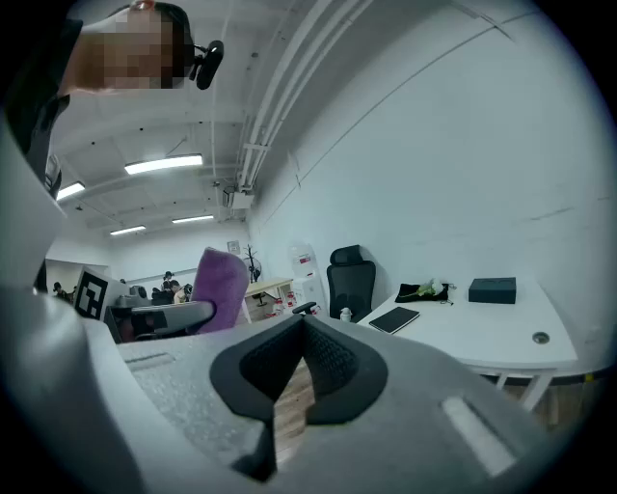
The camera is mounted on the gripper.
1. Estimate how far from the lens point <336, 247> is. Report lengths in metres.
1.538 metres.
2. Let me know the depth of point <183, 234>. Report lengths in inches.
165.8 inches.
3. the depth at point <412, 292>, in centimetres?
81.1 centimetres.
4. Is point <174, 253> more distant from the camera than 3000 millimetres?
Yep.
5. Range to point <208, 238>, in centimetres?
464.0 centimetres.
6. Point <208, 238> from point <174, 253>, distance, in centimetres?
131.5 centimetres.
